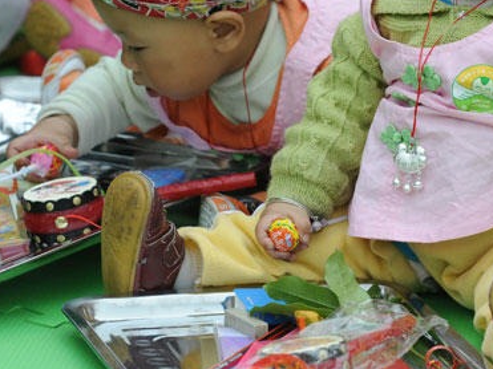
the pink bib at pixel (456, 136) z-depth = 4.8 feet
